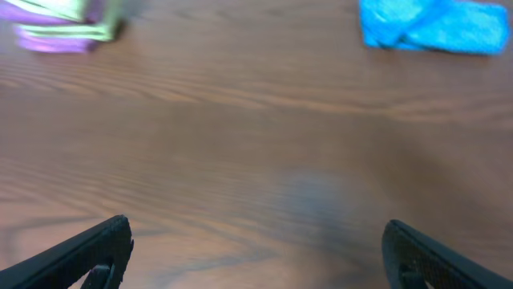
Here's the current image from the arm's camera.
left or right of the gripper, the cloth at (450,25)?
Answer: right
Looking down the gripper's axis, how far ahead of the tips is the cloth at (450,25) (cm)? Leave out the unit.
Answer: 31.3
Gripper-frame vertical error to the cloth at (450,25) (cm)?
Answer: up 7.2
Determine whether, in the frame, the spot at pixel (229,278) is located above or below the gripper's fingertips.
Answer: below
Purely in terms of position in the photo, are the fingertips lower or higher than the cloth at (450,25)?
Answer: lower
